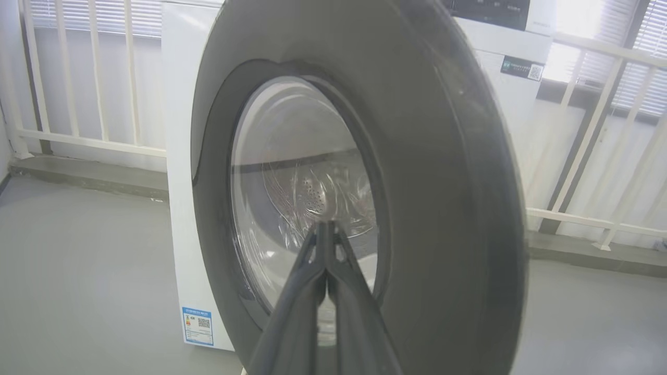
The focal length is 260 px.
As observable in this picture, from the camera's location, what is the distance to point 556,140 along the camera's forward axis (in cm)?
131.2

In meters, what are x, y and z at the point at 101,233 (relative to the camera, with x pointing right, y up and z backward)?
(-0.942, -0.129, -1.002)

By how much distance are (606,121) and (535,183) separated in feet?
1.465

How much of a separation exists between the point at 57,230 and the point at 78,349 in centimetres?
70.3

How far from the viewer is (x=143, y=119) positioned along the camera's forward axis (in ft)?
4.432

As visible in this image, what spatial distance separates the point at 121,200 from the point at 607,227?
8.728ft

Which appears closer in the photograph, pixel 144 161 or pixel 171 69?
pixel 171 69

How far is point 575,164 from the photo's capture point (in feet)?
4.332

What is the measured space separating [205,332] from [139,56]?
1387 millimetres

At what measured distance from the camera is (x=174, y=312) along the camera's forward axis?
70.2 cm

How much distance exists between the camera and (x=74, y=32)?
1.179 m

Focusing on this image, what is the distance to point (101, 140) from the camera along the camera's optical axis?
4.542 ft

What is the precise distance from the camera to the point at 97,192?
4.414ft

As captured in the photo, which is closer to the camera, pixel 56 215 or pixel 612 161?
pixel 56 215

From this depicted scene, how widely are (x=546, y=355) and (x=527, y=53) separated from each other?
2.831ft

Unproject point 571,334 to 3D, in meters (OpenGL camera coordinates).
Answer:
(0.820, -0.460, -0.845)

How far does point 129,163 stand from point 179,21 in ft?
5.021

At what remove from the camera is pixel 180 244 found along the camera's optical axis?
0.503 meters

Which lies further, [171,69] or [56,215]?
[56,215]

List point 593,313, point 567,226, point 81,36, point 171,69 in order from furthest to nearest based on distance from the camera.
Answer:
point 567,226, point 81,36, point 593,313, point 171,69

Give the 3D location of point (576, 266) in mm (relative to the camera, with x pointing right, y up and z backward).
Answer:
(1301, -351, -1324)

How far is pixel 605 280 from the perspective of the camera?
1226 millimetres

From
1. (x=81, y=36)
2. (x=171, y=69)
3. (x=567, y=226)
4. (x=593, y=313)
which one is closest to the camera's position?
(x=171, y=69)
